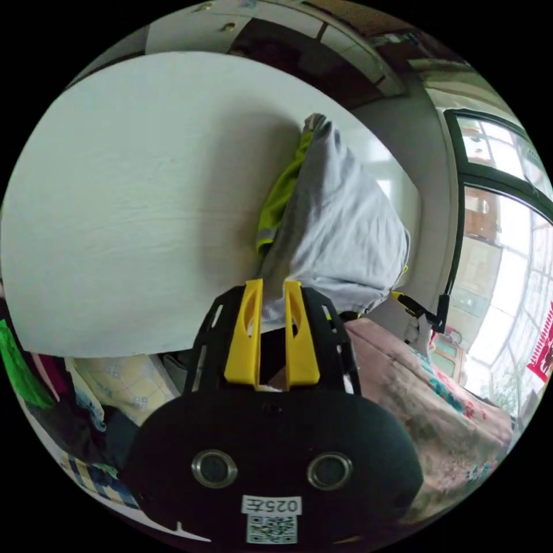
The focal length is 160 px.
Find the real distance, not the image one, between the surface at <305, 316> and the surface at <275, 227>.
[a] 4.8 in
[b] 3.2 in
a
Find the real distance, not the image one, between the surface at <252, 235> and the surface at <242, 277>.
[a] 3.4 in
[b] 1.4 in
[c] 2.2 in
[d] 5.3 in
c
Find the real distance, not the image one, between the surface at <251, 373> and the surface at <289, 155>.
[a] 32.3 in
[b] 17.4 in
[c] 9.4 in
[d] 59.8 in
c
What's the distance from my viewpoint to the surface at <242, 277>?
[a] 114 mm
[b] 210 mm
b
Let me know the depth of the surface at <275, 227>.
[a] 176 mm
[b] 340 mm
a
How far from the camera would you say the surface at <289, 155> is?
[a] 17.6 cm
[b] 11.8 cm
a
